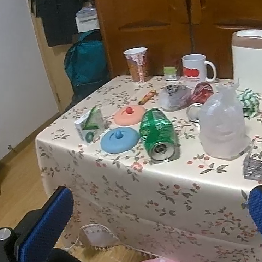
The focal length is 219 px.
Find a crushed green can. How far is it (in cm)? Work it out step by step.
Pixel: (158, 135)
Edge pixels: (141, 143), (174, 129)
Size in the image = √((174 − 141)² + (143 − 129)²) = 36 px
Physical size ≈ 7.6 cm
Depth = focal length × physical size ÷ size in the image = 219 × 7.6 ÷ 36 = 46.2 cm
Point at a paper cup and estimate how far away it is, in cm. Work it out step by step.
Pixel: (136, 64)
Edge pixels: (135, 47), (135, 82)
Size in the image = 82 − 47 = 35 px
Physical size ≈ 13.2 cm
Depth = focal length × physical size ÷ size in the image = 219 × 13.2 ÷ 35 = 82.6 cm
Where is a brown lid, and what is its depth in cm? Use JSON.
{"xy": [258, 43], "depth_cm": 55.3}
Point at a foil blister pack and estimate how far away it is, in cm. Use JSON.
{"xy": [258, 169], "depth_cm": 38.0}
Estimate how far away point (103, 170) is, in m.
0.502
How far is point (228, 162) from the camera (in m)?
0.416
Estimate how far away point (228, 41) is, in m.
0.692
